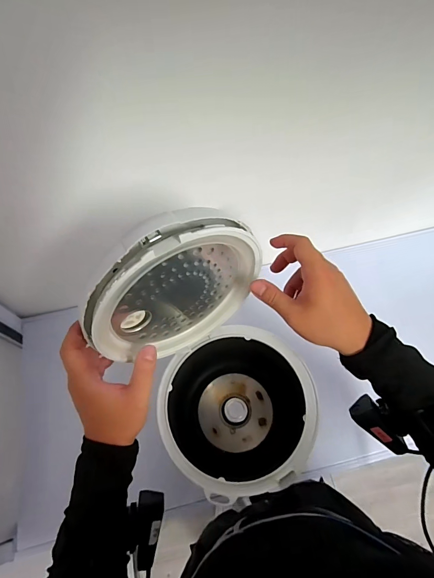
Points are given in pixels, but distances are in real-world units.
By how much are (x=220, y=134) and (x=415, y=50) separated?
42.9 cm

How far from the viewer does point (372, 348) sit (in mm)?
356

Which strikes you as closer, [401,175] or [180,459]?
[180,459]

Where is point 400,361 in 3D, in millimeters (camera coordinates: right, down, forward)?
(189, 75, 344)

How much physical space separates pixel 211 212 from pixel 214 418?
33.3 cm

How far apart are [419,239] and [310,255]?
64.4 cm

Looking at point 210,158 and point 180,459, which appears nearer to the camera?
point 180,459

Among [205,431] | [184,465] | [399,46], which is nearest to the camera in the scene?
[184,465]

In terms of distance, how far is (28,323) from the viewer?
69.3 cm

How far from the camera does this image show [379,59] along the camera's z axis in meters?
0.72

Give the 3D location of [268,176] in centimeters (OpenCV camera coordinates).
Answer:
(13.2, -28.9, 85.5)

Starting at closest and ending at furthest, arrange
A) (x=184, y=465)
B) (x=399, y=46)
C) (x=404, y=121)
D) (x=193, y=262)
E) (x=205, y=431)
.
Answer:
1. (x=193, y=262)
2. (x=184, y=465)
3. (x=205, y=431)
4. (x=399, y=46)
5. (x=404, y=121)

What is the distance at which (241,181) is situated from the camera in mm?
846

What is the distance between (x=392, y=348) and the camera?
13.64 inches

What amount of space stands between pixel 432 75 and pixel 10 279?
933 mm

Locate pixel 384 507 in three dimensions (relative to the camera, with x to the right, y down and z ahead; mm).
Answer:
(665, 867, 1320)

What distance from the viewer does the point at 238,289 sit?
43.1cm

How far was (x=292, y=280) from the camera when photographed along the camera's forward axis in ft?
1.41

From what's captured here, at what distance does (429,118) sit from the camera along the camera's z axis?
2.411 ft

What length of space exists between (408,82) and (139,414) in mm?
850

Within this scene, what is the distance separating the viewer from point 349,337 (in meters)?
0.34

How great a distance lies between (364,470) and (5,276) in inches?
58.24

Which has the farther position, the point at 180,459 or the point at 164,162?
the point at 164,162
